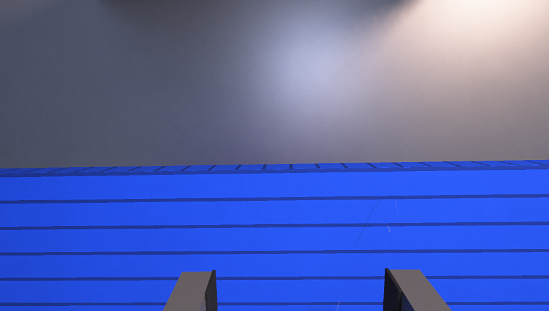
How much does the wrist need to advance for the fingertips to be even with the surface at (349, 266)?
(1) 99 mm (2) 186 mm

1

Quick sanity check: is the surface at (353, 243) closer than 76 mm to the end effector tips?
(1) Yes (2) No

2

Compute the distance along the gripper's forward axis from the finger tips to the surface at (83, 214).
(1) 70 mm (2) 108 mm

2

